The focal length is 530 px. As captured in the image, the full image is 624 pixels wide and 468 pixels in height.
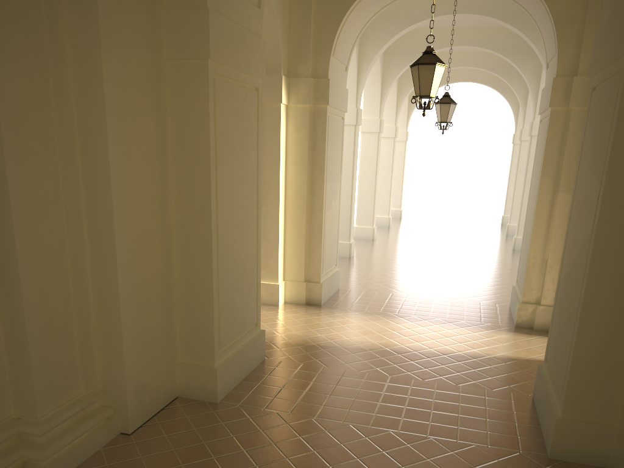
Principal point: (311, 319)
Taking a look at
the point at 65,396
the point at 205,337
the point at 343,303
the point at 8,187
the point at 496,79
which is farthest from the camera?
the point at 496,79

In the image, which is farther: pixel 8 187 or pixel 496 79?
pixel 496 79

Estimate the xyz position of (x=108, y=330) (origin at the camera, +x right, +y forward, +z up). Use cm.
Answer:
(-193, 504, -11)

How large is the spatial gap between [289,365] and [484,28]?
46.0ft

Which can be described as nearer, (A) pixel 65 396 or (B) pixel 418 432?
(A) pixel 65 396

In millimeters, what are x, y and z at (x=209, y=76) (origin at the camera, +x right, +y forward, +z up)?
(-985, 5150, 2342)

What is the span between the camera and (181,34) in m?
5.05

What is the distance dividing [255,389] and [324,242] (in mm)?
4414

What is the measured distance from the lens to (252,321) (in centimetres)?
696

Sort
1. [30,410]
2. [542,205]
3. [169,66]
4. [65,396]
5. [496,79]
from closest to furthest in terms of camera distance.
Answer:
[30,410] → [65,396] → [169,66] → [542,205] → [496,79]

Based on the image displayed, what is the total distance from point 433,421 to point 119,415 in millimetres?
3269

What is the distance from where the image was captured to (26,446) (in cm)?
450

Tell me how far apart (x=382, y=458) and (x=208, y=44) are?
166 inches

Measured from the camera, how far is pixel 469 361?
25.0 ft

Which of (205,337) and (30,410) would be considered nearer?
(30,410)

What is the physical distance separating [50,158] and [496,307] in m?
8.48

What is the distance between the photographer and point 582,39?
7955 mm

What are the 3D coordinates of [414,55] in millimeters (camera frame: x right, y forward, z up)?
(3236, 16817, 8300)

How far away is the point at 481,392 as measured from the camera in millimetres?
6596

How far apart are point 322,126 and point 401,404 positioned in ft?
17.9

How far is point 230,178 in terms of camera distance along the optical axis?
19.2 ft

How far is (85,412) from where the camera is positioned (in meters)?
5.07

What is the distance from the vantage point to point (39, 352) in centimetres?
449
